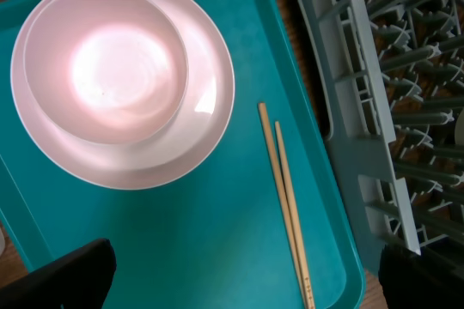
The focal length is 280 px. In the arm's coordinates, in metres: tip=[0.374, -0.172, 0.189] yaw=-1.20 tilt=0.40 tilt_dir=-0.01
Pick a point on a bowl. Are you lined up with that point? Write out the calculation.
Bowl: pixel (106, 63)
Spot straight below the gripper: (217, 172)
Error right in the image: about -0.101 m
Error up in the image: about 0.102 m
Image right, in the arm's axes = (cos(yaw), sin(yaw)) = (cos(-1.20), sin(-1.20)) = (0.362, -0.932)
Image up, in the arm's axes = (-sin(yaw), cos(yaw)) = (0.932, 0.362)
Move = error right * image right + error up * image up = -0.101 * (0.362, -0.932) + 0.102 * (0.932, 0.362) = (0.059, 0.131) m
Goal = tip + move = (0.374, -0.172) + (0.059, 0.131) = (0.433, -0.041) m
Distance to move = sqrt(0.059^2 + 0.131^2) = 0.144 m
Lined up (within 0.02 m)? 0.144 >= 0.02, so no
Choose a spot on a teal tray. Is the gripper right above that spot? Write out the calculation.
Teal tray: pixel (194, 231)
Spot straight below the gripper: (217, 172)
Error right in the image: about -0.024 m
Error up in the image: about -0.061 m
Image right, in the arm's axes = (cos(yaw), sin(yaw)) = (cos(-1.20), sin(-1.20)) = (0.362, -0.932)
Image up, in the arm's axes = (-sin(yaw), cos(yaw)) = (0.932, 0.362)
Move = error right * image right + error up * image up = -0.024 * (0.362, -0.932) + (-0.061) * (0.932, 0.362) = (-0.066, 0.000) m
Goal = tip + move = (0.374, -0.172) + (-0.066, 0.000) = (0.308, -0.172) m
Distance to move = sqrt((-0.066)^2 + 0.000^2) = 0.066 m
Lined up (within 0.02 m)? 0.066 >= 0.02, so no
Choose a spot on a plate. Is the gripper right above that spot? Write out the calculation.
Plate: pixel (141, 166)
Spot straight below the gripper: (217, 172)
Error right in the image: about -0.073 m
Error up in the image: about 0.008 m
Image right, in the arm's axes = (cos(yaw), sin(yaw)) = (cos(-1.20), sin(-1.20)) = (0.362, -0.932)
Image up, in the arm's axes = (-sin(yaw), cos(yaw)) = (0.932, 0.362)
Move = error right * image right + error up * image up = -0.073 * (0.362, -0.932) + 0.008 * (0.932, 0.362) = (-0.019, 0.071) m
Goal = tip + move = (0.374, -0.172) + (-0.019, 0.071) = (0.355, -0.101) m
Distance to move = sqrt((-0.019)^2 + 0.071^2) = 0.073 m
Lined up (within 0.02 m)? 0.073 >= 0.02, so no
